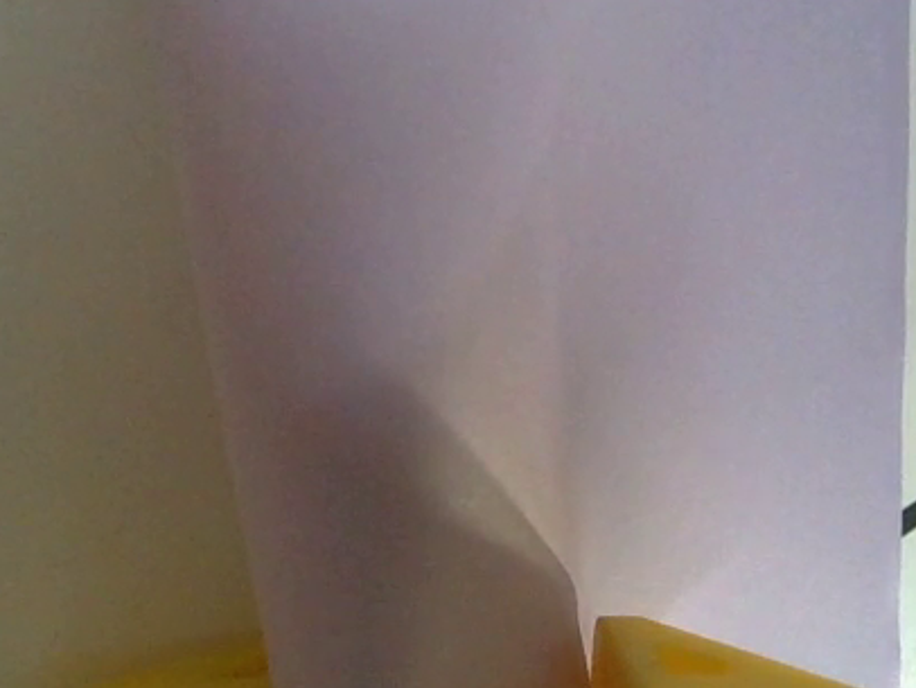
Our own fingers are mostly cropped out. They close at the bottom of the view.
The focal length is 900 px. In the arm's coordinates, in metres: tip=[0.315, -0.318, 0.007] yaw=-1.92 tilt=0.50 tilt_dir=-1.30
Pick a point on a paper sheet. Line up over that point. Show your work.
Paper sheet: at (542, 57)
Where the gripper would land: (458, 657)
Offset right in the picture ≈ 0.008 m
Offset up in the picture ≈ 0.060 m
Picture right, in the arm's axes = (cos(yaw), sin(yaw)) = (cos(-1.92), sin(-1.92)) = (-0.342, -0.940)
Picture up, in the arm's axes = (-sin(yaw), cos(yaw)) = (0.940, -0.342)
Move = offset right × picture right + offset up × picture up = 0.008 × (-0.342, -0.940) + 0.060 × (0.940, -0.342) = (0.054, -0.028) m
New position = tip + move = (0.315, -0.318) + (0.054, -0.028) = (0.369, -0.346) m
Distance to move = √(0.054² + (-0.028)²) = 0.061 m
Lined up before the move (within 0.02 m)? 0.061 ≥ 0.02, so no
